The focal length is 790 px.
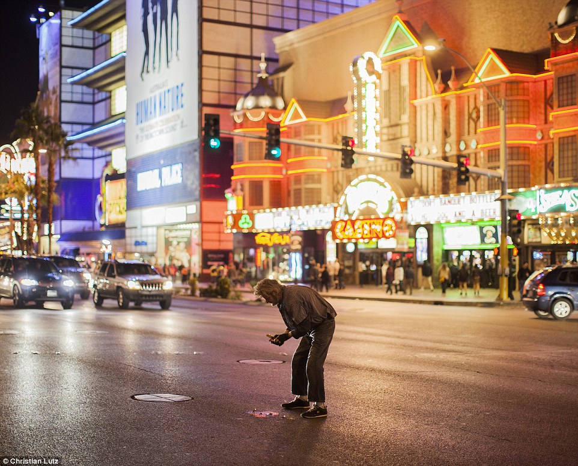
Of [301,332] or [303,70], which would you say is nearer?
[301,332]

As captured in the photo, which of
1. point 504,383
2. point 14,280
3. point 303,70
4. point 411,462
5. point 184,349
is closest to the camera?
point 411,462

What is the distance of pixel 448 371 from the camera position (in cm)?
1279

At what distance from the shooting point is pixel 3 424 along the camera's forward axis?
8703 millimetres

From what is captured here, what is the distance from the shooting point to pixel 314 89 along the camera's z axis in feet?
185

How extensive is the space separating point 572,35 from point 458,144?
28.4 feet

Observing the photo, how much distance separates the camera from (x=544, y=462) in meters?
7.16

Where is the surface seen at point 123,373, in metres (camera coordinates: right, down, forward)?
(-2.59, 2.20, 12.44)

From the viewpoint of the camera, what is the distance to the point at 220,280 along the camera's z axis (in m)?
39.4

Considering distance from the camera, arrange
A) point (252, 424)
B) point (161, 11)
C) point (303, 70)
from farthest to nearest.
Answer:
1. point (161, 11)
2. point (303, 70)
3. point (252, 424)

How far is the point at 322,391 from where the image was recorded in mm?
9125

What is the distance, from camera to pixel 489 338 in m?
18.0

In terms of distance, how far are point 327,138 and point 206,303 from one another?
66.7 feet

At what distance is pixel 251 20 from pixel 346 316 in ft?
161

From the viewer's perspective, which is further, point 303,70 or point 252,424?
point 303,70

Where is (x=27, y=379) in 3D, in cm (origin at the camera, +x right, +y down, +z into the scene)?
(-388, 218, 1180)

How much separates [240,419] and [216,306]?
24175 millimetres

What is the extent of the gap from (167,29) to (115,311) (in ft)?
159

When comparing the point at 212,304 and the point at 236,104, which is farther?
the point at 236,104

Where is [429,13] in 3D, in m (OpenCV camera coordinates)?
(8.34, -13.04, 47.25)

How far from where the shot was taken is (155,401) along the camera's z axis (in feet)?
33.1

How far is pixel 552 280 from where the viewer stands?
24.0 meters

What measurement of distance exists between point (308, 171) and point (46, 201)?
88.8 feet
